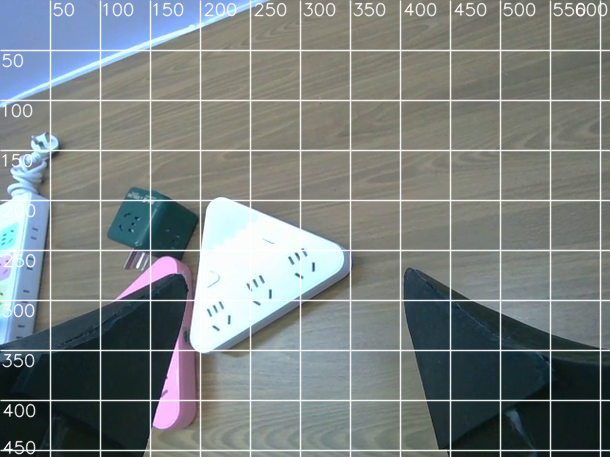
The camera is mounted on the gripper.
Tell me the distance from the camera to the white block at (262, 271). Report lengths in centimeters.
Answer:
31.0
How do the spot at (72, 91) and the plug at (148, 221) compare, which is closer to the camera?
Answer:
plug at (148, 221)
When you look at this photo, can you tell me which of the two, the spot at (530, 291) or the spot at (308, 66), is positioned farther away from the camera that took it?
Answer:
spot at (308, 66)
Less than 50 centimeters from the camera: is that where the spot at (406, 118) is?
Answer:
Yes
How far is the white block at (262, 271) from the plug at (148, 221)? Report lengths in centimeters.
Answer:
12.6
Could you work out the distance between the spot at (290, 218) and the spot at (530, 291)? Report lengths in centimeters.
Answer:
20.6
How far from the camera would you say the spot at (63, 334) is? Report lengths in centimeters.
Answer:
8.6
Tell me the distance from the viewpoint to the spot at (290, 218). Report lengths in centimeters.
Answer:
36.1
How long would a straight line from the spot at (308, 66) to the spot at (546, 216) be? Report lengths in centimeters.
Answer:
28.9
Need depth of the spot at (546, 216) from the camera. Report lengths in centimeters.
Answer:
27.8
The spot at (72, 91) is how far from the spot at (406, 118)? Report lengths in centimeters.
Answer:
54.8
